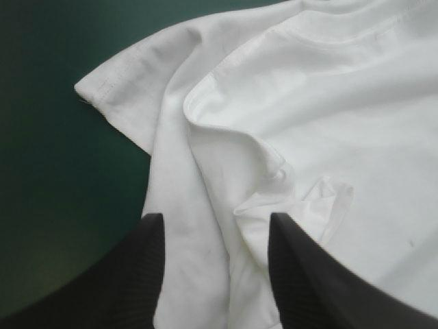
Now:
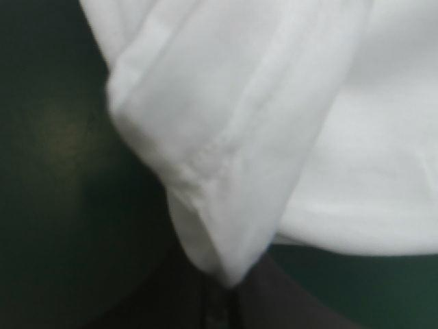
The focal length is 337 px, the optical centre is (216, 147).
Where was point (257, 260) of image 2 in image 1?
on the gripper
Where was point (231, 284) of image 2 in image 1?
on the gripper
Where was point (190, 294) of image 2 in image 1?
on the gripper
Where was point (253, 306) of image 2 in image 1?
on the gripper
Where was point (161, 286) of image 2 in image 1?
on the gripper
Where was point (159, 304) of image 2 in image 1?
on the gripper
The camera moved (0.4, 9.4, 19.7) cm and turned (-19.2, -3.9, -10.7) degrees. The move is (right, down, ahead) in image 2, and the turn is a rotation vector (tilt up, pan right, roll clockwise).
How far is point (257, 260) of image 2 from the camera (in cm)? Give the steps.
Match in image 1: it moves with the camera, so can't triangulate
Estimated depth ≈ 8.4 cm
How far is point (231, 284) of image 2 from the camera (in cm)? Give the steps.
Match in image 1: it moves with the camera, so can't triangulate
Estimated depth ≈ 8.3 cm
